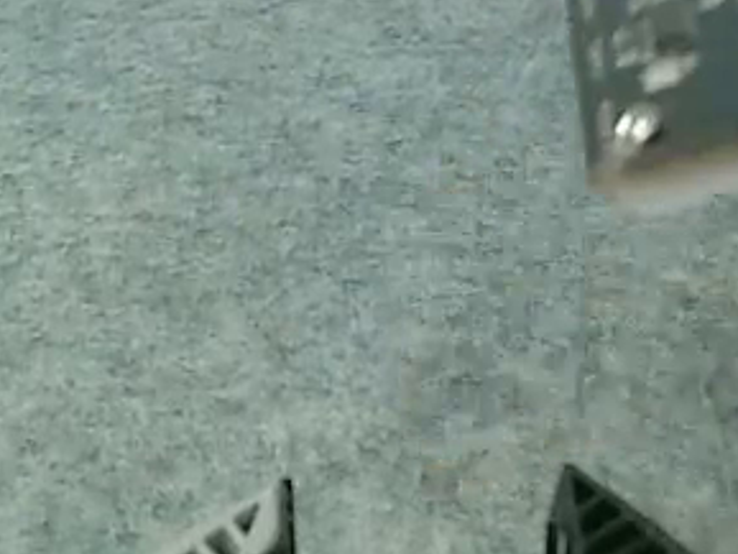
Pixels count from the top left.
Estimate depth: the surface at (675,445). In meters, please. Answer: 0.215
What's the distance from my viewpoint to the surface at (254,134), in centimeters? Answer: 28.8
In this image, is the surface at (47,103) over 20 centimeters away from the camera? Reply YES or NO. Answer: YES
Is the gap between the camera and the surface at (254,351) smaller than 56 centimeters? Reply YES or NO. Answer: YES
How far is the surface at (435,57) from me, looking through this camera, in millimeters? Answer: 313
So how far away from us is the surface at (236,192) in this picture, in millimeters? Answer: 272
